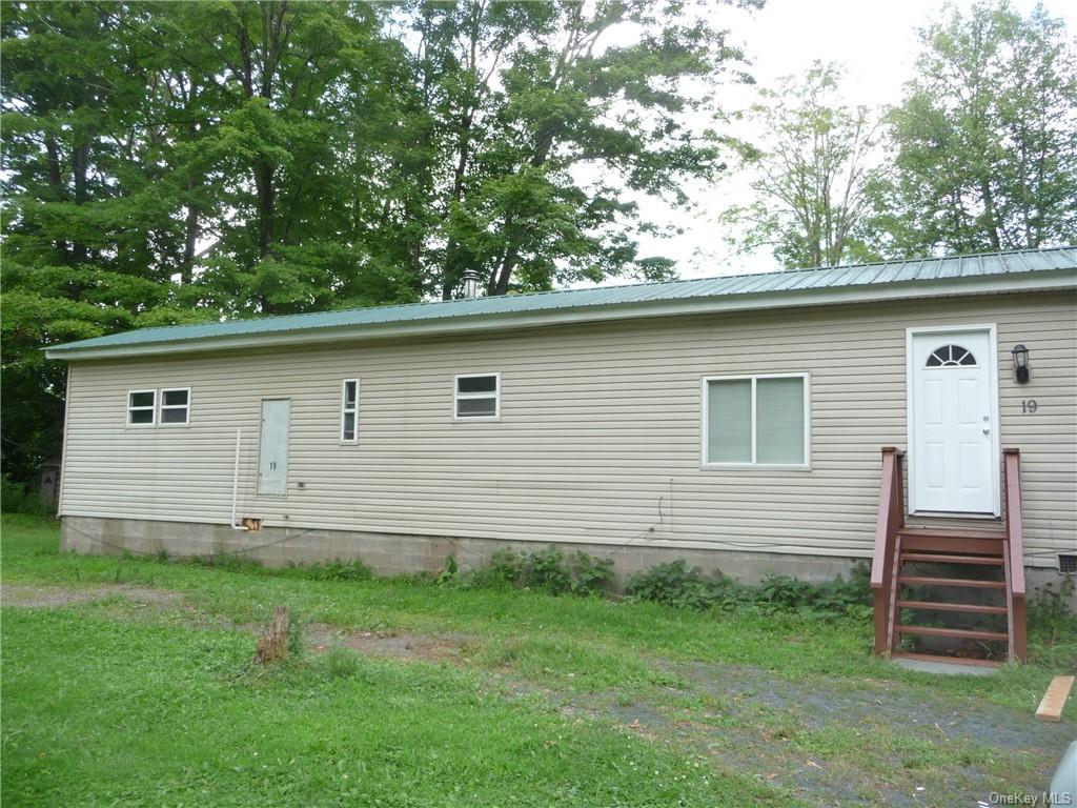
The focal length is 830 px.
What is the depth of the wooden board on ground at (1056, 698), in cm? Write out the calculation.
Endpoints: (1063, 675), (1046, 720)
Actual size ≈ 29.3 cm
Size in the image = √((1063 - 1046)² + (720 - 675)²) = 48 px
Depth = focal length × actual size / size in the image = 830 × 29.3 / 48 = 506.6 cm
